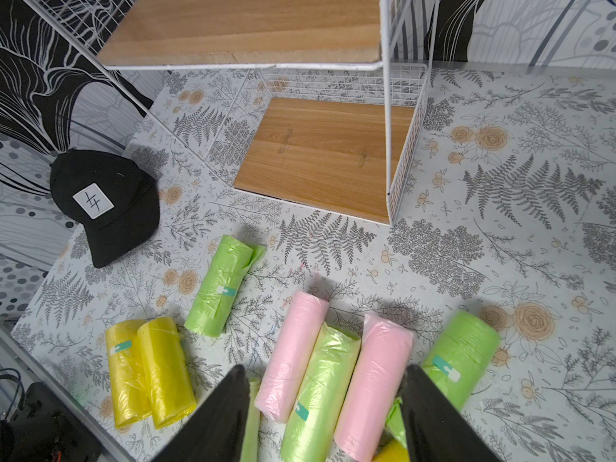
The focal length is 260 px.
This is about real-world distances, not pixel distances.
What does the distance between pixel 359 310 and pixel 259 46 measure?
0.296 meters

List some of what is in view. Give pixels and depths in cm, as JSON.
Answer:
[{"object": "black cap", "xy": [104, 203], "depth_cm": 51.4}]

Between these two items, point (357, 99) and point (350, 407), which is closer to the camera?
point (350, 407)

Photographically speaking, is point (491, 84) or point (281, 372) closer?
point (281, 372)

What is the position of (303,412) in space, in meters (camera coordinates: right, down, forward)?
(-0.003, 0.190, 0.291)

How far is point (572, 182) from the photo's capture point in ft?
1.008

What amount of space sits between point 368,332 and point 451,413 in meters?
0.251

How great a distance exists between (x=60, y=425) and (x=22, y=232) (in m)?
0.387

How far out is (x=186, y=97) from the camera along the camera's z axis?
0.632 meters

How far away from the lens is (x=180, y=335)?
0.415 meters

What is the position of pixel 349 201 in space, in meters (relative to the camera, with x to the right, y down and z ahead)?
(0.064, -0.042, 0.391)

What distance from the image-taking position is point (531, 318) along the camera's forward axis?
0.281m

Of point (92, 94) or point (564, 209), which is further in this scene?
point (92, 94)

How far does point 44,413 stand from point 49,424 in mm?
42

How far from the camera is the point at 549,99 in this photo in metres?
0.348

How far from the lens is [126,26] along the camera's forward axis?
0.278 metres

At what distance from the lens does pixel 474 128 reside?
0.373 metres

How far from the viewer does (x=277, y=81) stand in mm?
548
